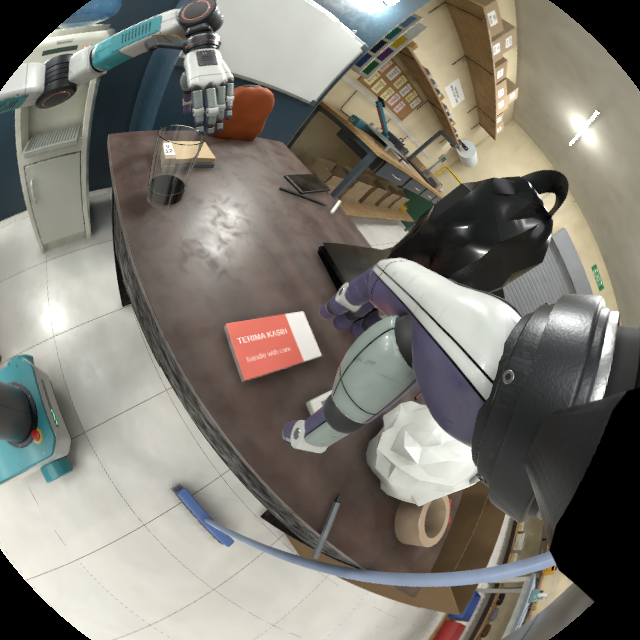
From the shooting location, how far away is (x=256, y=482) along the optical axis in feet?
1.18

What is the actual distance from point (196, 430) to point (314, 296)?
2.523 ft

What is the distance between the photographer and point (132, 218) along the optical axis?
238 mm

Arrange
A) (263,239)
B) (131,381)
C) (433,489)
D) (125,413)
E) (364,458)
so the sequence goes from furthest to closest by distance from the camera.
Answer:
(131,381) > (125,413) > (263,239) > (364,458) > (433,489)

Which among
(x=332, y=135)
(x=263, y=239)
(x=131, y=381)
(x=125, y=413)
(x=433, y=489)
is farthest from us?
(x=332, y=135)

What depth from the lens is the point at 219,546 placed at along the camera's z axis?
0.57m

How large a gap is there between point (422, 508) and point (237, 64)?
3.581ft

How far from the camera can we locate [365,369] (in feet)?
0.28

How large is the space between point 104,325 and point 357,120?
68.74 inches

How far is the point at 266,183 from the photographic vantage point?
456mm

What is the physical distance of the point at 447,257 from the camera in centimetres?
31.3

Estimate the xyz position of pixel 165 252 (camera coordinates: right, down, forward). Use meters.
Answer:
(-0.202, -0.088, 0.257)

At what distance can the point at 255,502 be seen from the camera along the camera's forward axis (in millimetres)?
755

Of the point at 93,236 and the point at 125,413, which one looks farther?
the point at 93,236

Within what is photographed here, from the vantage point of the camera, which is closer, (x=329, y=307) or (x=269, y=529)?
(x=329, y=307)

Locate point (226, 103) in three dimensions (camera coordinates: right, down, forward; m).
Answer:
(-0.153, -0.353, 0.250)

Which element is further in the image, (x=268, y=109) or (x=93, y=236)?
(x=93, y=236)

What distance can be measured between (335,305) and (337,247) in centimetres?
30.3

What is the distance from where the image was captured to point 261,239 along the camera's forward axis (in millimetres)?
372

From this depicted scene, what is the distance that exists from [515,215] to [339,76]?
0.86 meters

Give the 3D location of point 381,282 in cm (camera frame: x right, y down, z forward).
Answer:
(2.9, -1.8, 10.9)

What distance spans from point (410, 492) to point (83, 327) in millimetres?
1159

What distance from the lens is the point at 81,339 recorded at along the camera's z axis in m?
0.60
